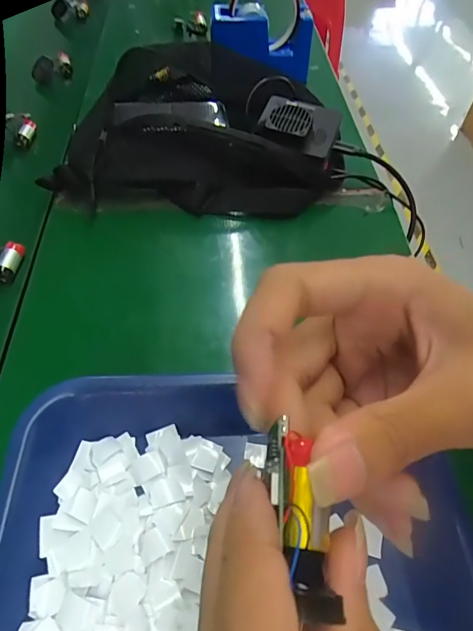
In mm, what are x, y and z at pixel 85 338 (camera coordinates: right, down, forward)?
(-168, 26, 474)

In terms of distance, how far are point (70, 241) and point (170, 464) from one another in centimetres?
26.5

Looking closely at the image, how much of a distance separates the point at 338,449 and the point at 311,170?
349mm

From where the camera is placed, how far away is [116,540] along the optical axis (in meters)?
0.234

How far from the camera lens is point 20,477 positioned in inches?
9.39

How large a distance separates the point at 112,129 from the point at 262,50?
295 mm

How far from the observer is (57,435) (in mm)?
263

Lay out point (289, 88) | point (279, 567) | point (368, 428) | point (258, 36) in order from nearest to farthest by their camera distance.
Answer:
point (279, 567) → point (368, 428) → point (289, 88) → point (258, 36)

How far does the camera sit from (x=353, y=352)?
162 millimetres

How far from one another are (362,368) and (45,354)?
0.390m

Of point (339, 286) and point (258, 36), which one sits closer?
point (339, 286)

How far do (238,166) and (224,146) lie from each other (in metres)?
0.022

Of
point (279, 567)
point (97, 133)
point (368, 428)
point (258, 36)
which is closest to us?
point (279, 567)

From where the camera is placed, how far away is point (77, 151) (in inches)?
15.84

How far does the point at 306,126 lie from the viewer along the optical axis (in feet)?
1.303

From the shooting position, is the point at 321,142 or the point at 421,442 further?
the point at 321,142

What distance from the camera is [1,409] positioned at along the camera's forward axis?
446mm

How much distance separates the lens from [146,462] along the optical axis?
26.8cm

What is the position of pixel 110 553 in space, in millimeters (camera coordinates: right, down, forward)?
(-68, 129, 230)

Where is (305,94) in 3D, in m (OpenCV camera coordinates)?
(0.072, -0.230, 0.444)

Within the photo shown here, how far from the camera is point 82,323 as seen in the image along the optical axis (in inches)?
18.42

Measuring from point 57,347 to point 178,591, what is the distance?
1.022 ft
